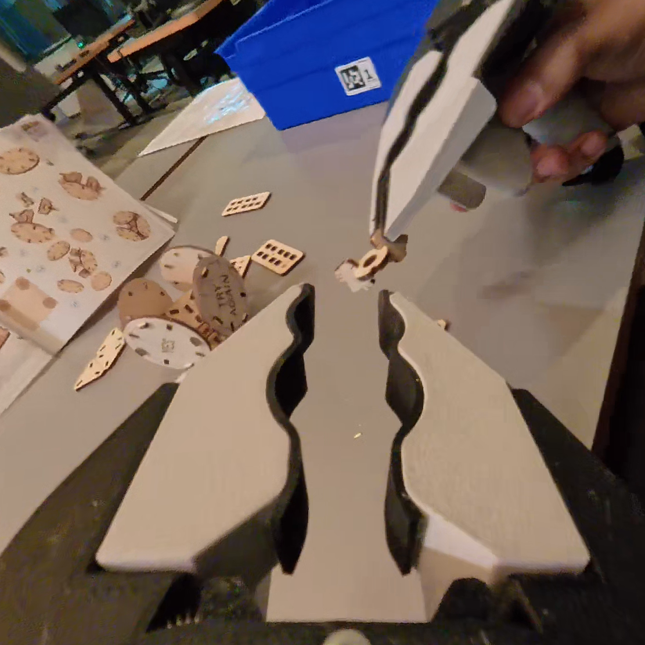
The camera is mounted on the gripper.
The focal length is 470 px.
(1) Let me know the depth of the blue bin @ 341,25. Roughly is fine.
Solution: Approximately 439 mm.
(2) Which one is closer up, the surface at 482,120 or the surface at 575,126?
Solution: The surface at 482,120.
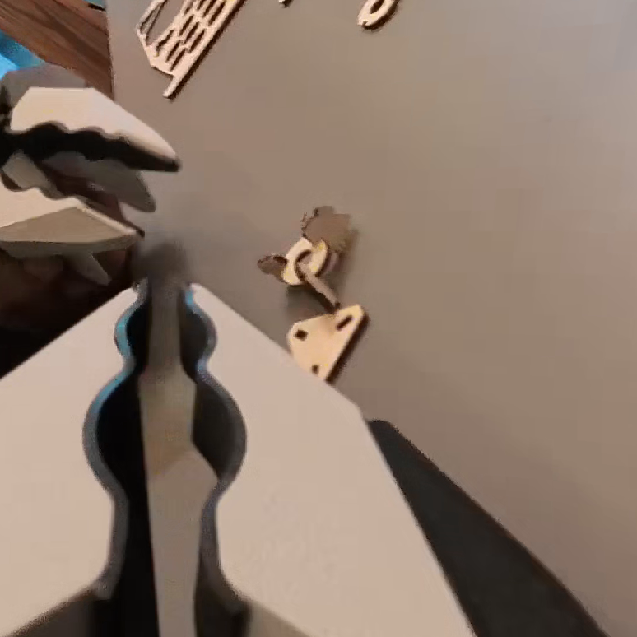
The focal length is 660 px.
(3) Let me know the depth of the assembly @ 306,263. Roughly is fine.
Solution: Approximately 215 mm.
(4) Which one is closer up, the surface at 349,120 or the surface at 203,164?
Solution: The surface at 349,120.
